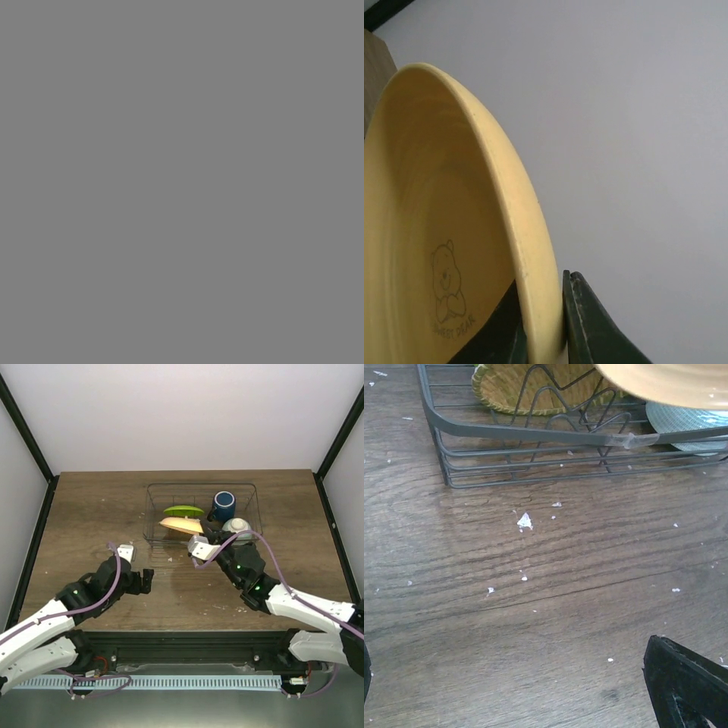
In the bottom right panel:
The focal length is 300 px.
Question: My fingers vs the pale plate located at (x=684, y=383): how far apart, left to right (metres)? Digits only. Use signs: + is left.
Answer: -0.13

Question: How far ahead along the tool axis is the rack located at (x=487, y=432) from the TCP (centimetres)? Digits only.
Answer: 12

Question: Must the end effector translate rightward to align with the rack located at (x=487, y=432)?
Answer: Nope.

